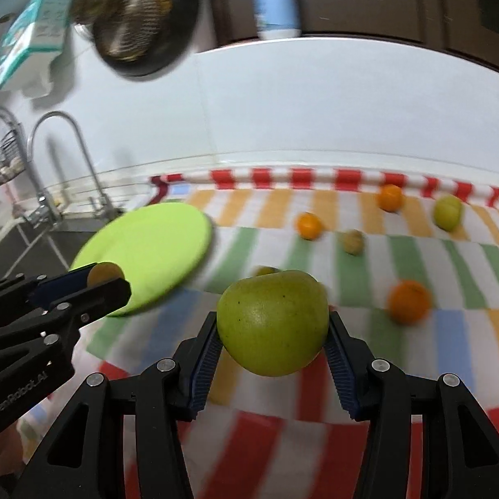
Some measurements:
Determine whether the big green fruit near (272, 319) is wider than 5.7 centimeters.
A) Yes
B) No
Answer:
B
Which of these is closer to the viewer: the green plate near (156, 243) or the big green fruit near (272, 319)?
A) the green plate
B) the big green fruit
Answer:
B
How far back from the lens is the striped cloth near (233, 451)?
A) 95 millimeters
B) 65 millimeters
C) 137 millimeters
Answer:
C
